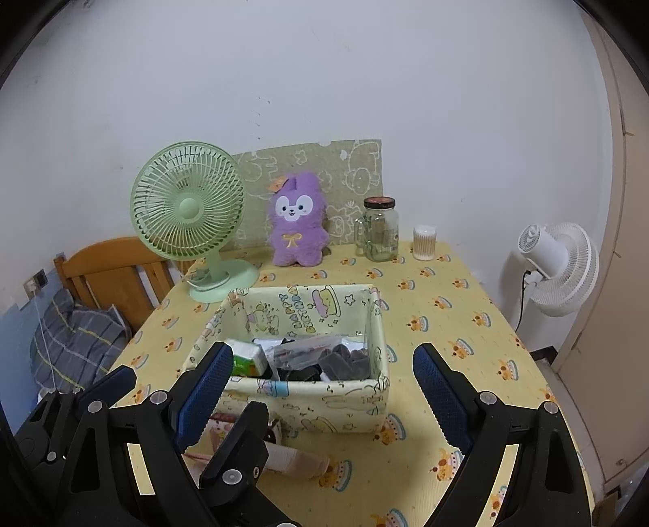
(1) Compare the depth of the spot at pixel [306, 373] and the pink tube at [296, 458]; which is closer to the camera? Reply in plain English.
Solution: Between the spot at pixel [306, 373] and the pink tube at [296, 458], the one more in the foreground is the pink tube at [296, 458].
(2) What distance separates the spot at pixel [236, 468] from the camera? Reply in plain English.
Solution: The spot at pixel [236, 468] is at a depth of 2.7 inches.
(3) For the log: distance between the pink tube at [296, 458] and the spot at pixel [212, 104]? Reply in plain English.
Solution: The Euclidean distance from the pink tube at [296, 458] to the spot at pixel [212, 104] measures 29.2 inches.
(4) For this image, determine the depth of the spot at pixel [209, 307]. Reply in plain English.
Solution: The z-distance from the camera to the spot at pixel [209, 307] is 18.9 inches.
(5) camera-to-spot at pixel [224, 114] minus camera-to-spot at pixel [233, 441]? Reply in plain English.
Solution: The spot at pixel [224, 114] is farther from the camera than the spot at pixel [233, 441] by 17.1 inches.
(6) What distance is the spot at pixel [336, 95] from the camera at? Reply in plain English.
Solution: From the lens, the spot at pixel [336, 95] is about 19.2 inches away.
